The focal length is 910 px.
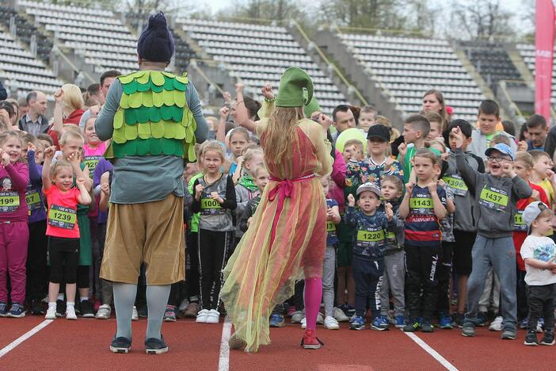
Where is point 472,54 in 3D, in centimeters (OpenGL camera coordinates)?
(686, 462, -3219)

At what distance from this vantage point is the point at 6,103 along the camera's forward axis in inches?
423

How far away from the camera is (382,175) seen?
31.0ft

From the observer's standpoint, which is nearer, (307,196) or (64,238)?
(307,196)

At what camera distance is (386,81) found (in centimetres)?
2925

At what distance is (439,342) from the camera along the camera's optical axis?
26.7 feet

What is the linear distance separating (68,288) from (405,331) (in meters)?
3.32

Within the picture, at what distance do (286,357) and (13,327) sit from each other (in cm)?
273

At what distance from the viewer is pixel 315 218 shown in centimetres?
729

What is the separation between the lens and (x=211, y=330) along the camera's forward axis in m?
8.38

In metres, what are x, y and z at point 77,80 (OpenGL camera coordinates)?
(-5.26, 2.75, -23.89)

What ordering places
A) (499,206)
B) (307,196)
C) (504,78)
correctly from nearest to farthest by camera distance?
(307,196) < (499,206) < (504,78)

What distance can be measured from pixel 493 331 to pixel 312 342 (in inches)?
100

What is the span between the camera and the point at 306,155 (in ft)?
23.7

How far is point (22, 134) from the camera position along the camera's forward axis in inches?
364

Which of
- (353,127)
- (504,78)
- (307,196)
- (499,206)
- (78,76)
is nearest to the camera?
(307,196)

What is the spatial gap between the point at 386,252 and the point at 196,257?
1.97 metres

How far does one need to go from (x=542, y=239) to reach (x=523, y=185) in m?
0.56

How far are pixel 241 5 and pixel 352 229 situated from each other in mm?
37056

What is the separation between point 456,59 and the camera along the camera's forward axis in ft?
104

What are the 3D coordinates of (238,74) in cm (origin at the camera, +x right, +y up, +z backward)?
(-122, 340, -2786)

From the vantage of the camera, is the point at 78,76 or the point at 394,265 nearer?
the point at 394,265

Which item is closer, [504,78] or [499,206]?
[499,206]
